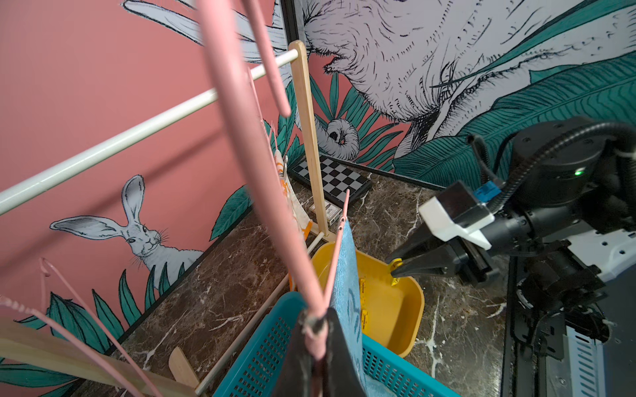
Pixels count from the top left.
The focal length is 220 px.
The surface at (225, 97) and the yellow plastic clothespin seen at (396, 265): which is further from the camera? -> yellow plastic clothespin seen at (396, 265)
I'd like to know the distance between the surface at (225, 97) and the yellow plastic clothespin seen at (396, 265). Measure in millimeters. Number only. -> 296
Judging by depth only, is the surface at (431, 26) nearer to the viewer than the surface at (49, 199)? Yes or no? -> no
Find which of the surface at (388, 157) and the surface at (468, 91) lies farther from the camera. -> surface at (388, 157)
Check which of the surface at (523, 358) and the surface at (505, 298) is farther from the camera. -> surface at (505, 298)
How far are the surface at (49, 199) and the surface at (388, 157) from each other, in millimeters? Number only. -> 879
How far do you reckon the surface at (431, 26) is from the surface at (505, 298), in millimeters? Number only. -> 607
